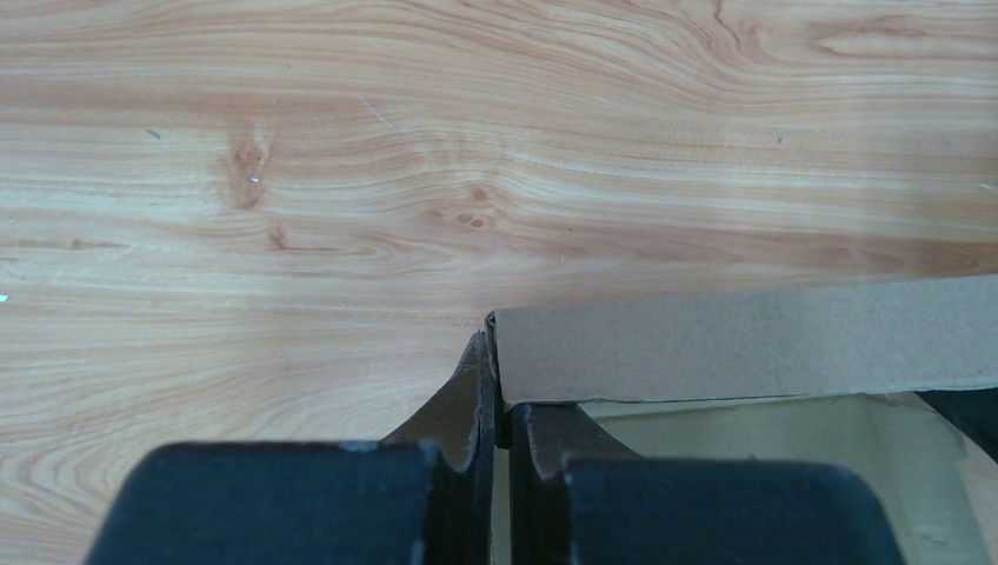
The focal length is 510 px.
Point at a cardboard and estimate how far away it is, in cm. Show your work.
Location: (899, 336)
Opposite edges: (744, 293), (751, 396)
Span in the image = √((751 − 744)² + (396 − 293)²) = 103 px
Real span ≈ 2.1 cm
Distance = focal length × real span / span in the image = 510 × 2.1 / 103 = 10.4 cm
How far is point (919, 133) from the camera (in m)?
0.20
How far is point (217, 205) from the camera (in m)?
0.20
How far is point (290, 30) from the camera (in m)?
0.21
